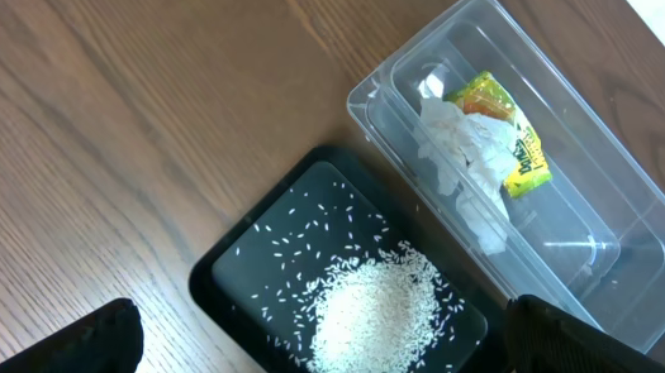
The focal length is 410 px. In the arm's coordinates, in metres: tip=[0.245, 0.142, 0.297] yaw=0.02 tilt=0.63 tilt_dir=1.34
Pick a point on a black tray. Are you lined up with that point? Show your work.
Black tray: pixel (240, 268)
Going straight down, the gripper lands at: (261, 256)
Gap right in the image ≈ -0.019 m
Gap up in the image ≈ -0.012 m
Image right, in the arm's axes = (cos(yaw), sin(yaw)) = (cos(0.02), sin(0.02)) = (1.000, 0.020)
Image up, in the arm's axes = (-sin(yaw), cos(yaw)) = (-0.020, 1.000)
Move = gap right × image right + gap up × image up = -0.019 × (1.000, 0.020) + (-0.012) × (-0.020, 1.000) = (-0.019, -0.012) m
New position = tip + move = (0.245, 0.142) + (-0.019, -0.012) = (0.226, 0.130) m
Length of the move = √((-0.019)² + (-0.012)²) = 0.022 m
Lined up (within 0.02 m)? 0.022 ≥ 0.02, so no
